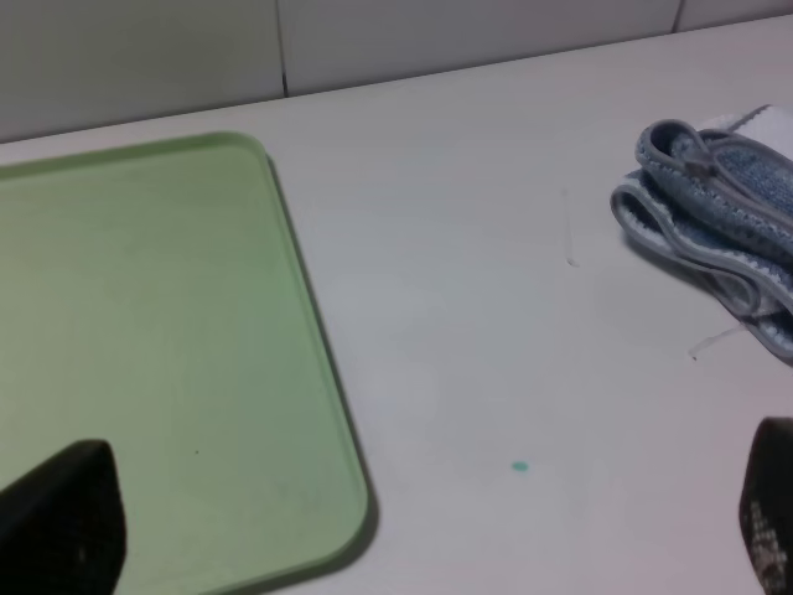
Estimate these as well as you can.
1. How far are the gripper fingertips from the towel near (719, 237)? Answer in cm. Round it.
44 cm
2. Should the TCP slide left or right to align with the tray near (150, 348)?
left
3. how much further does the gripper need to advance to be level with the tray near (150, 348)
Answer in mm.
328 mm
